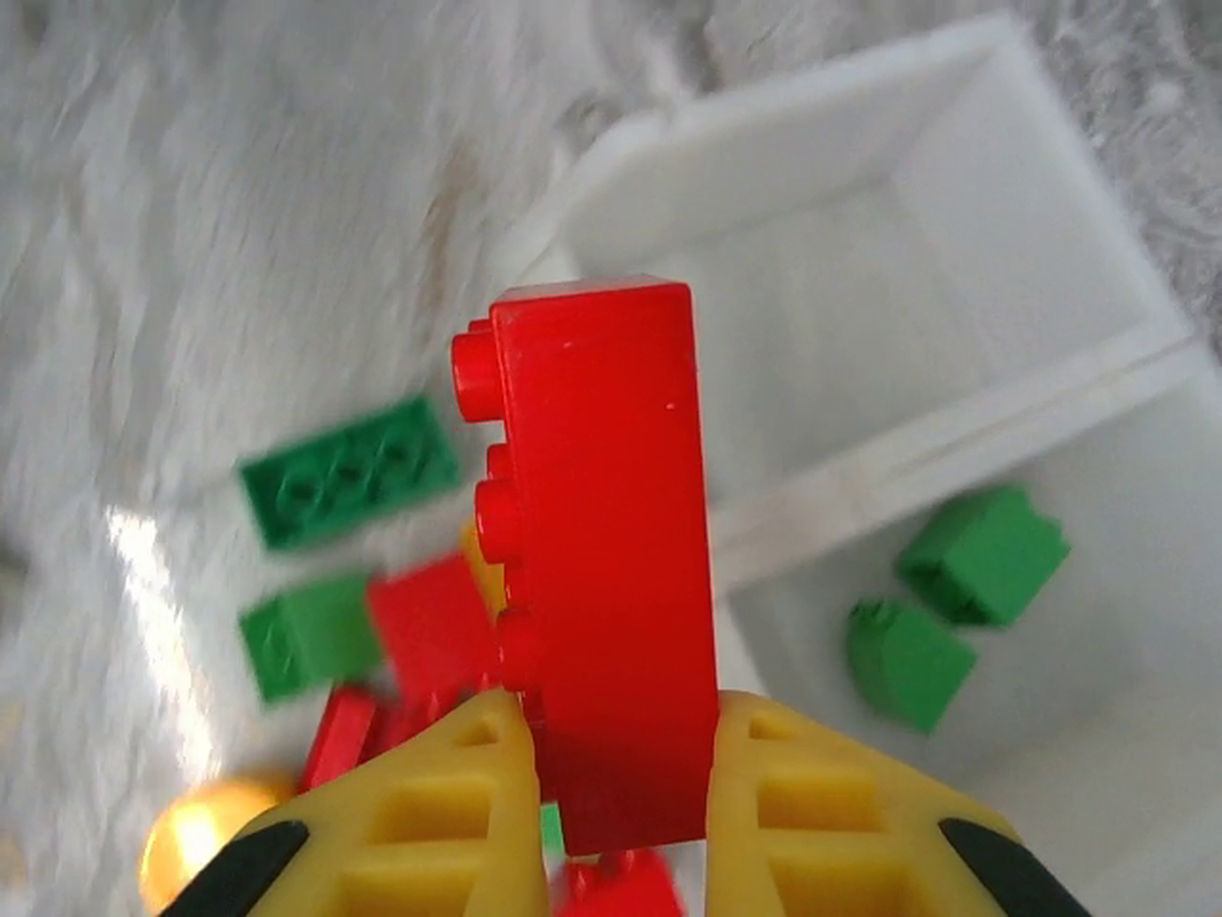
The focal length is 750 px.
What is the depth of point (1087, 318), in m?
0.238
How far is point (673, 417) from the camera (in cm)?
7.3
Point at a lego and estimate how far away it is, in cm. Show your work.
Position in the image: (375, 467)
Edge pixels: (255, 514), (445, 438)
Apparent size = √((445 - 255)² + (514 - 438)²) = 205 px
True size ≈ 6.3 cm
Distance = focal length · true size / apparent size = 750 · 6.3 / 205 = 23.0 cm
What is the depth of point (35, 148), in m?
0.266
